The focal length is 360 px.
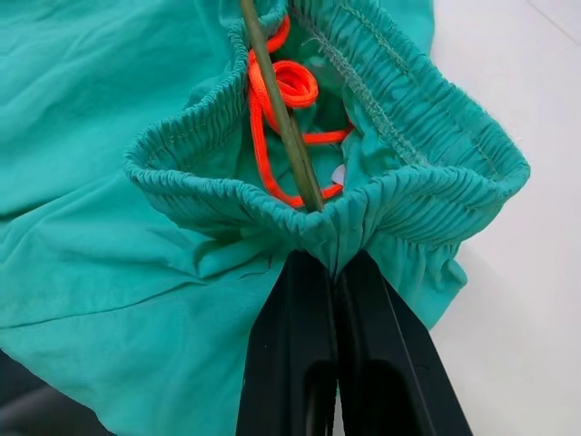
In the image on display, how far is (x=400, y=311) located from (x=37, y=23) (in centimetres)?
22.0

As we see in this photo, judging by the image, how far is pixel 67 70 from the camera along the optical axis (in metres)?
0.166

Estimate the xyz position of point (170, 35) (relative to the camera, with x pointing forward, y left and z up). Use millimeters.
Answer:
(167, 54, 85)

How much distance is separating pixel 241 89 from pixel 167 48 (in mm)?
85

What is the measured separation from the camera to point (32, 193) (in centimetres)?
14.9

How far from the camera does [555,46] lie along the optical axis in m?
0.257

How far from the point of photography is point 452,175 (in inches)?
2.97

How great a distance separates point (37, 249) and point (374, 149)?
0.130 meters

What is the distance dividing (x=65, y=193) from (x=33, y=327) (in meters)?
0.055

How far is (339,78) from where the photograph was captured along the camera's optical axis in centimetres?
12.3

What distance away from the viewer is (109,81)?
0.167m

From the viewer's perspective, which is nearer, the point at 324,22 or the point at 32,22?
the point at 324,22

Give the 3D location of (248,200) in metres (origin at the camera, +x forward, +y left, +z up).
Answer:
(0.076, 0.008, 0.004)

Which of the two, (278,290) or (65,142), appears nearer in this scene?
(278,290)

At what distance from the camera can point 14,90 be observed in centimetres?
16.4

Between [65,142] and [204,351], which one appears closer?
[204,351]

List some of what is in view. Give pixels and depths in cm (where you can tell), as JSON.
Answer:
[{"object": "thin dark olive-grey wire hanger", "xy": [281, 118]}, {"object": "orange drawstring", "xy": [291, 91], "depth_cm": 11.8}]

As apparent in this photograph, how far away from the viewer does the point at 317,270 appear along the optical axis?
2.84 inches
